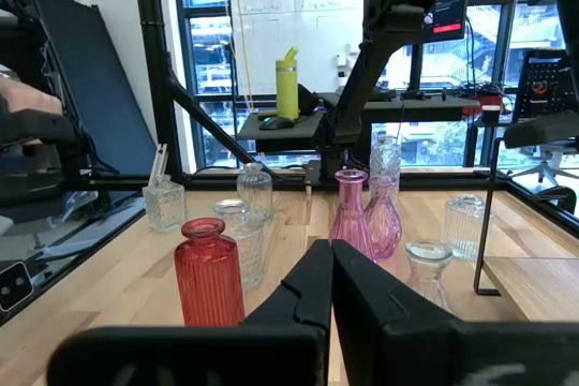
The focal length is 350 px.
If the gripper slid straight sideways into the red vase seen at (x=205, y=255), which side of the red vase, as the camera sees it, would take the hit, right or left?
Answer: Right.
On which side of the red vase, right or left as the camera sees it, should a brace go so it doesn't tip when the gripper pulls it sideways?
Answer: Right.
